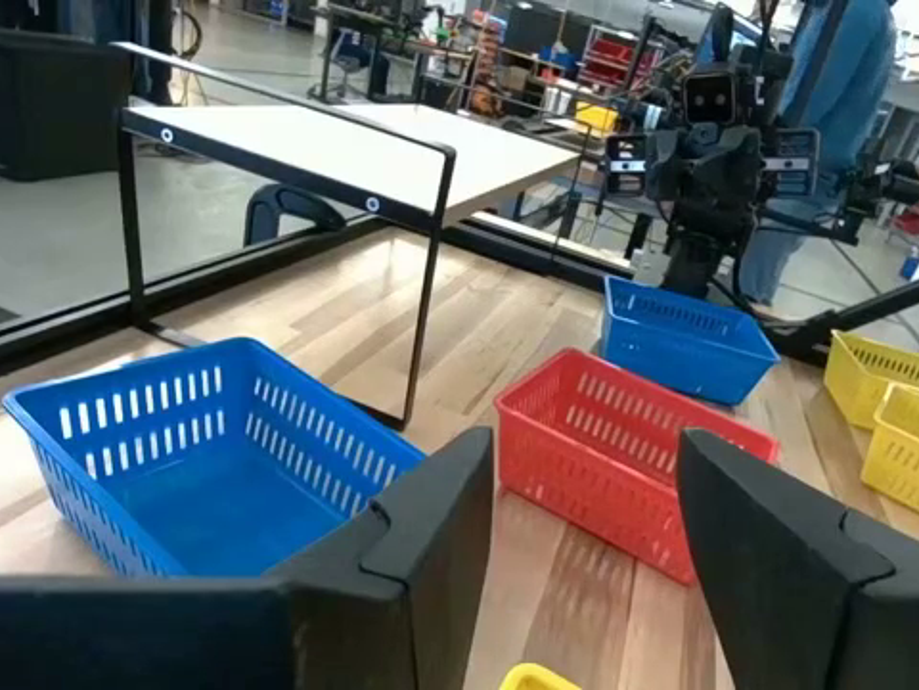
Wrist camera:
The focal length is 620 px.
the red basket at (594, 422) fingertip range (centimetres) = 33
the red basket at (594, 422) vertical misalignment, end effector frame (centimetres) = down by 14
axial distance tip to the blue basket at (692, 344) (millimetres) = 401
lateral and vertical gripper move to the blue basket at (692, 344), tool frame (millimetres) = right by 117, down by 119
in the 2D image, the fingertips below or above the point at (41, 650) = above
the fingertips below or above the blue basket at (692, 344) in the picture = below
